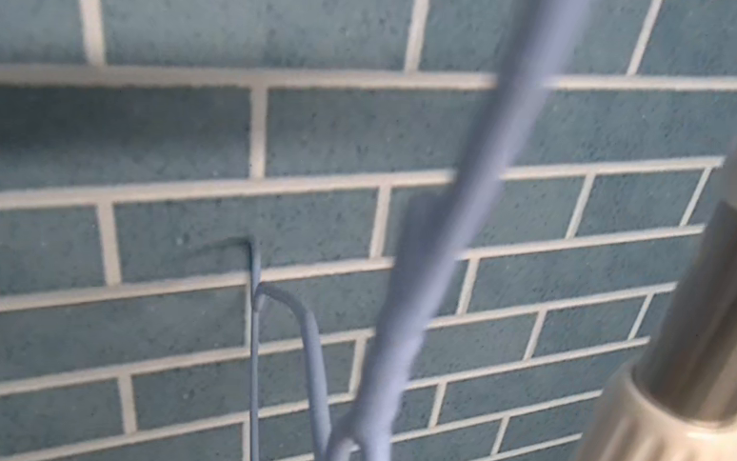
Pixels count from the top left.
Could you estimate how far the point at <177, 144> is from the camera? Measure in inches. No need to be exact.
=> approx. 10 in
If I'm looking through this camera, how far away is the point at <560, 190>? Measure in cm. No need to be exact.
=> approx. 37 cm
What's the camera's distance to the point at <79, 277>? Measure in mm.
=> approx. 269 mm
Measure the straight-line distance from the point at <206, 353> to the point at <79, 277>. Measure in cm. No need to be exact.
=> approx. 7 cm
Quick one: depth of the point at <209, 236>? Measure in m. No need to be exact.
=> approx. 0.29 m
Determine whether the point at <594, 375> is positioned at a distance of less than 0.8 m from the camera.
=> yes
